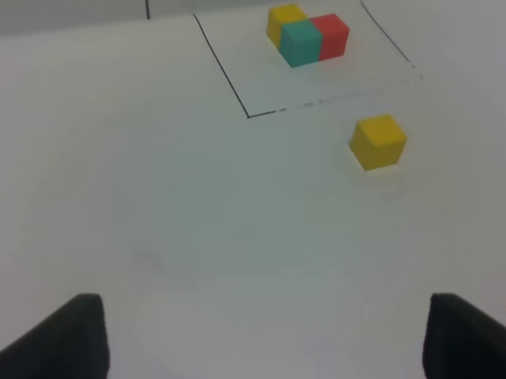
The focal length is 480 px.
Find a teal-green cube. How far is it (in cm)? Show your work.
Pixel: (301, 37)
Endpoints: (281, 43), (322, 43)
Size in the image = 322 − 281 = 41 px
Real size ≈ 5.3 cm
Distance = focal length × real size ÷ size in the image = 480 × 5.3 ÷ 41 = 62.0 cm
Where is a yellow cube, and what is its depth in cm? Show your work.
Pixel: (378, 141)
Endpoints: (351, 148), (405, 135)
Size in the image = √((405 − 351)² + (148 − 135)²) = 56 px
Real size ≈ 5.9 cm
Distance = focal length × real size ÷ size in the image = 480 × 5.9 ÷ 56 = 50.6 cm
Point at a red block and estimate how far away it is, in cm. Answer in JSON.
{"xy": [334, 31], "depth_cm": 60.9}
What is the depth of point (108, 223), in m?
0.459
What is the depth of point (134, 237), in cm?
45.2
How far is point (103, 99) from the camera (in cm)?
56.6
